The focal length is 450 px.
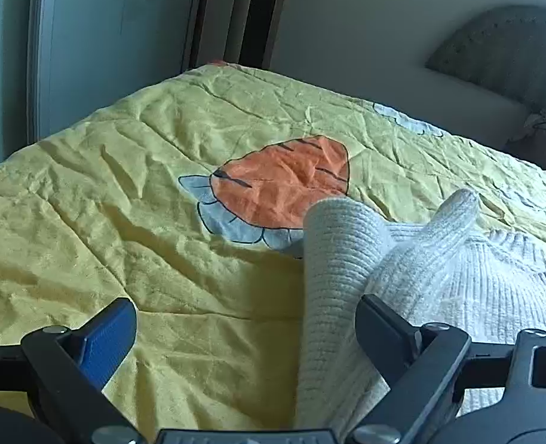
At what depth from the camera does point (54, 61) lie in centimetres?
69.6

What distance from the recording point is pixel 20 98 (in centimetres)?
67.7

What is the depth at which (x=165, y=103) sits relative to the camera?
1.319 feet

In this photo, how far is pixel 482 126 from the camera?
1.319 metres

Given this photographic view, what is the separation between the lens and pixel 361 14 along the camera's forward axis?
1.226 meters

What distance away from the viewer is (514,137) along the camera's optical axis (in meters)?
1.299

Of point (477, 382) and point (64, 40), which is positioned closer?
point (477, 382)

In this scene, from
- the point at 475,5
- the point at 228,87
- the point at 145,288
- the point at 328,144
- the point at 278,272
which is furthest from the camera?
the point at 475,5

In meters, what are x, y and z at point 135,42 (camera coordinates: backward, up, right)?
(-0.993, 0.437, -0.332)

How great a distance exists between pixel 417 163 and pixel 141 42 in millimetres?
840

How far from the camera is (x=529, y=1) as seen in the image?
1.109m

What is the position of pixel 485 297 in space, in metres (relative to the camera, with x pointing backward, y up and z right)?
(-0.210, -0.039, 0.110)

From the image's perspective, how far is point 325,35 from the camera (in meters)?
1.268

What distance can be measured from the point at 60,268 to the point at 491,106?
1.410 metres

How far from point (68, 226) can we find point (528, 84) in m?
1.421

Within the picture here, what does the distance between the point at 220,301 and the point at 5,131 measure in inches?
26.14

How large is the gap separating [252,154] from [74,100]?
24.48 inches

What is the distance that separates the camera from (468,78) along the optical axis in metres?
1.245

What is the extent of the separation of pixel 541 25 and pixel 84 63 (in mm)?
1292

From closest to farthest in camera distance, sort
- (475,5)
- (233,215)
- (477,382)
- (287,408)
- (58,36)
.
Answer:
(477,382)
(287,408)
(233,215)
(58,36)
(475,5)

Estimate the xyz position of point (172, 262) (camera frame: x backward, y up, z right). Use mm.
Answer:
(-221, -21, -50)

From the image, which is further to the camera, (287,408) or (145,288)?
(145,288)

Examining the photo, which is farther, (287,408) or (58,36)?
(58,36)
